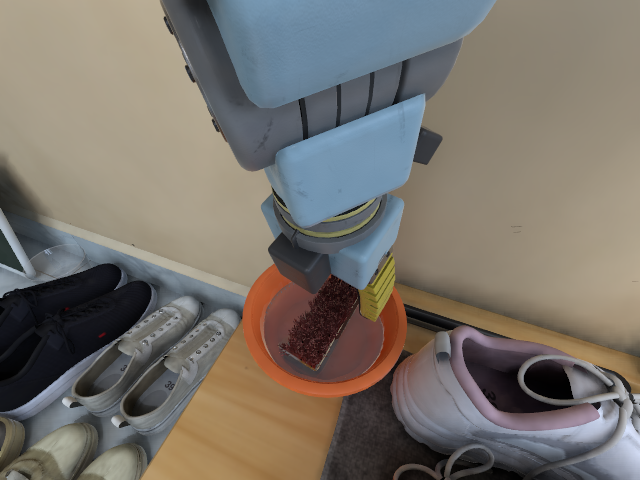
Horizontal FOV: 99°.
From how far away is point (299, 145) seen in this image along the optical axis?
8.7 cm

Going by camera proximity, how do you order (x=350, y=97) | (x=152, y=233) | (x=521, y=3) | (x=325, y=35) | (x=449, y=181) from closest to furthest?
(x=325, y=35) → (x=350, y=97) → (x=521, y=3) → (x=449, y=181) → (x=152, y=233)

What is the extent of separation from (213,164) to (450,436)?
1.321 feet

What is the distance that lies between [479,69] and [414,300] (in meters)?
0.271

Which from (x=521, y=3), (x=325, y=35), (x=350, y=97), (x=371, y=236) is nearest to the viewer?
(x=325, y=35)

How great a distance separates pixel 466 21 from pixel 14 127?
2.379 feet

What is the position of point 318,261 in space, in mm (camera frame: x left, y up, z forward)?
(1, -12, 157)

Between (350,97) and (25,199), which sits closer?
(350,97)

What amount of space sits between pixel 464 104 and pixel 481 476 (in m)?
0.327

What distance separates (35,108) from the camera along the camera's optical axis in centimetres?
43.0

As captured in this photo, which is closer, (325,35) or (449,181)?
(325,35)

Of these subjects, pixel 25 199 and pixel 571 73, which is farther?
pixel 25 199

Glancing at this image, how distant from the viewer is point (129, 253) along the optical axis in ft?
2.046

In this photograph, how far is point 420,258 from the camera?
361 mm

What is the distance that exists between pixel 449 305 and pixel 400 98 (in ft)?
1.136

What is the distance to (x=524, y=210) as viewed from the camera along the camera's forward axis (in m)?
0.276

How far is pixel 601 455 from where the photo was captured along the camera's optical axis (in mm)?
191

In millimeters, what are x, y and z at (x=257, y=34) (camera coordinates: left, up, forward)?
(10, 34, 45)

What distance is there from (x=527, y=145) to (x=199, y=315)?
2.067 ft

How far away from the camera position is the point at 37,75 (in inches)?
15.09

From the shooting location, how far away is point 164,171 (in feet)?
1.383

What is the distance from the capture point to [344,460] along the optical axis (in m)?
0.242

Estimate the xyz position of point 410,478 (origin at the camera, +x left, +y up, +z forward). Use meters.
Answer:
(-0.079, -0.207, 0.236)
